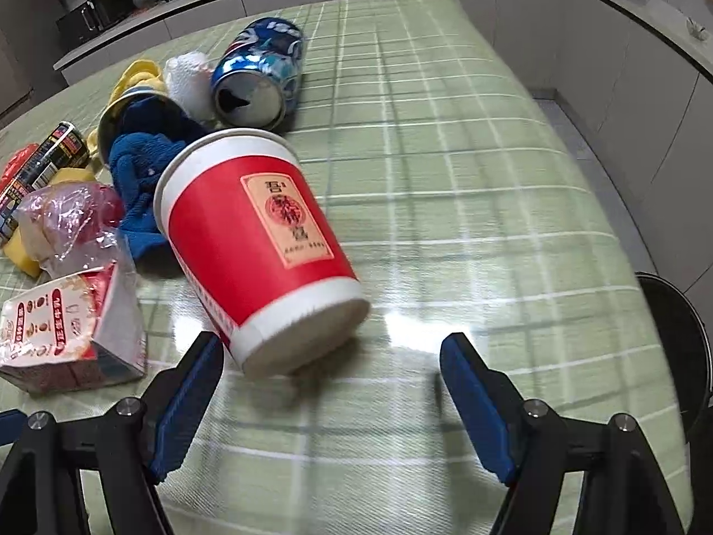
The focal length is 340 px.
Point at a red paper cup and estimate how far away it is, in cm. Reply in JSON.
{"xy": [259, 240], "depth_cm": 10.6}
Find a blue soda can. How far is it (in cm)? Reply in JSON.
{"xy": [259, 78], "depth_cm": 20.2}
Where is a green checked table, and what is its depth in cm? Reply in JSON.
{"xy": [466, 195], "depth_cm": 18.0}
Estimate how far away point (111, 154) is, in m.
0.18
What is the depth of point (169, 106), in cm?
20.6
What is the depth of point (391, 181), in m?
0.20
